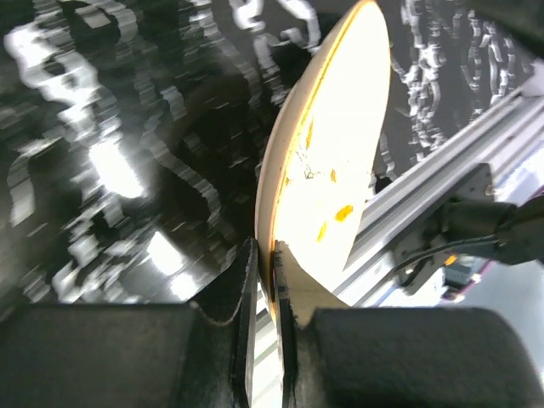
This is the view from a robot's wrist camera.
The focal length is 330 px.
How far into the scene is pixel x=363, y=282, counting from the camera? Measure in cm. About 32.4 cm.
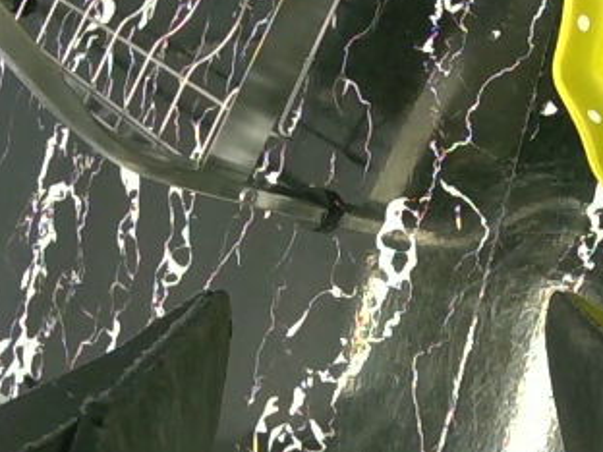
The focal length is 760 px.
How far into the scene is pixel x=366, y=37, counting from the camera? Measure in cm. About 40.2 cm.
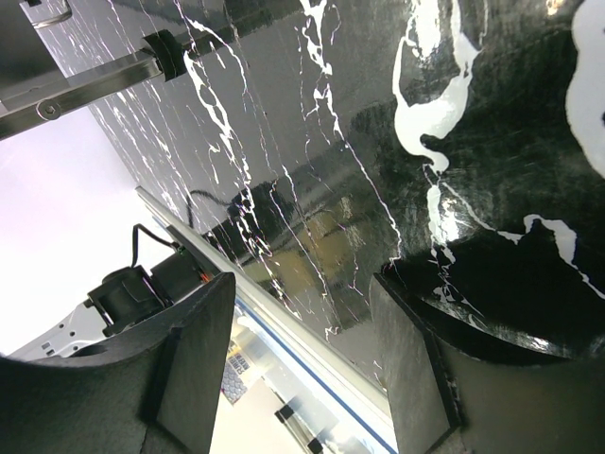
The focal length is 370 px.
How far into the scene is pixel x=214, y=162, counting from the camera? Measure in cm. About 23.5 cm.
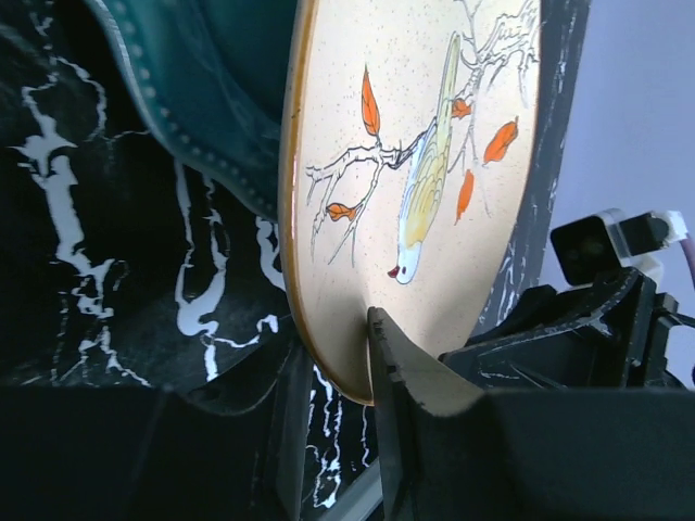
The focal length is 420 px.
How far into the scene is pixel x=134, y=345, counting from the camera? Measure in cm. About 14.2 cm.
